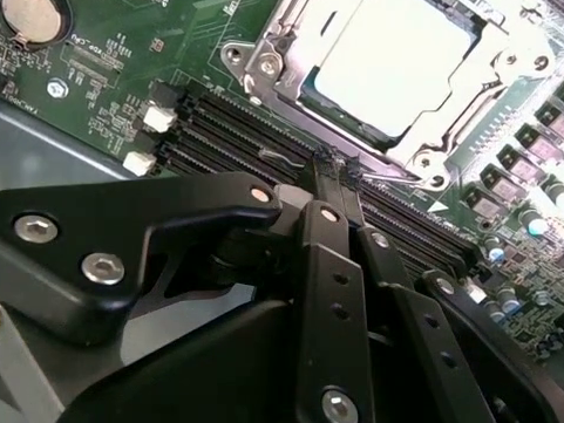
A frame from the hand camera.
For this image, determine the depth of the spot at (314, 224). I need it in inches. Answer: 4in
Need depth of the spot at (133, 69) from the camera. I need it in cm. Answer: 17cm
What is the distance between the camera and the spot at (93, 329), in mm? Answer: 69mm
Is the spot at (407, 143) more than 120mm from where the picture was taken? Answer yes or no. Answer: yes
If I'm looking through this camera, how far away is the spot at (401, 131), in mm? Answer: 171mm
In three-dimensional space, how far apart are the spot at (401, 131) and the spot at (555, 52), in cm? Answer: 6cm
